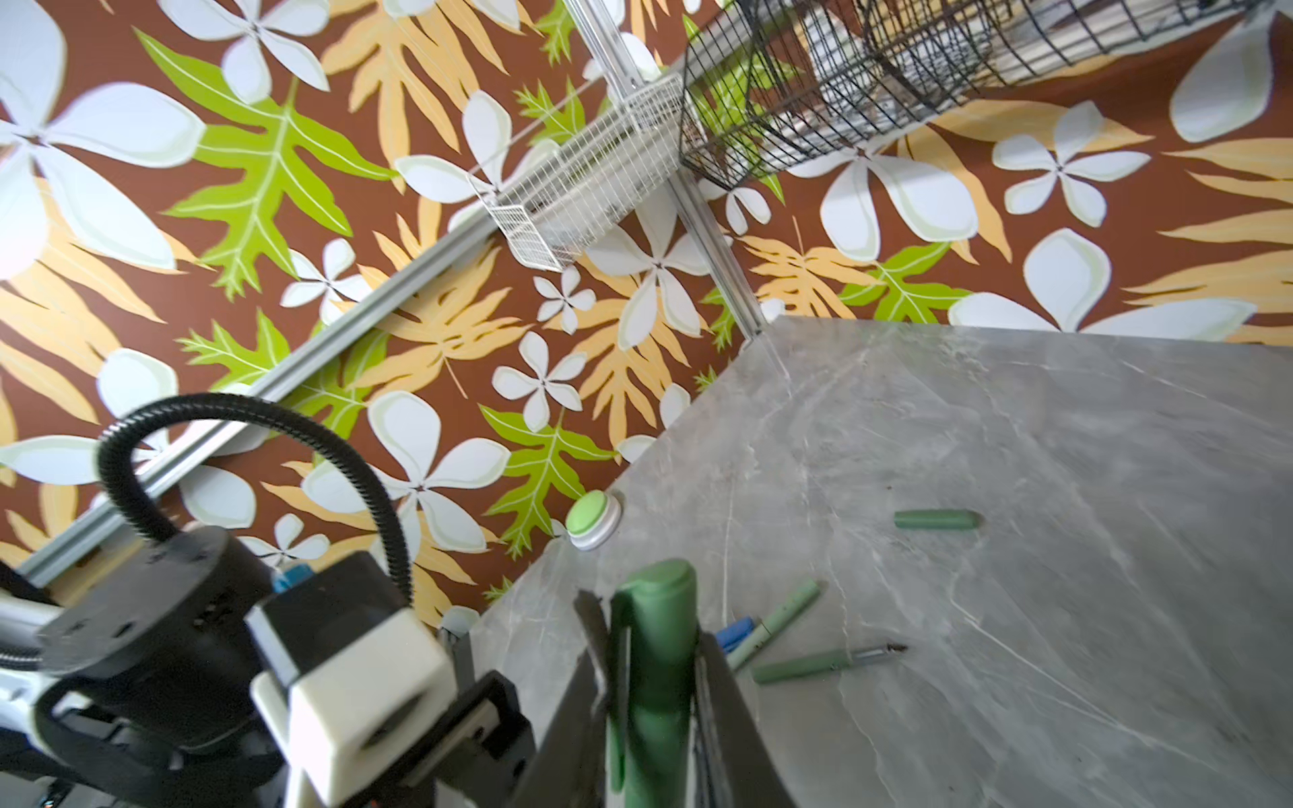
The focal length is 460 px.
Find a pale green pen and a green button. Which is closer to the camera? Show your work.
Pale green pen: pixel (776, 624), depth ≈ 39.8 cm
Green button: pixel (594, 516), depth ≈ 64.8 cm
Depths: 39.8 < 64.8
Closer: pale green pen
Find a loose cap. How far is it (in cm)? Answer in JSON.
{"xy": [937, 520], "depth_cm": 38.4}
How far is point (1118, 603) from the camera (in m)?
0.288
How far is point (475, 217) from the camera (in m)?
0.621
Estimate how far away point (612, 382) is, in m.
0.782
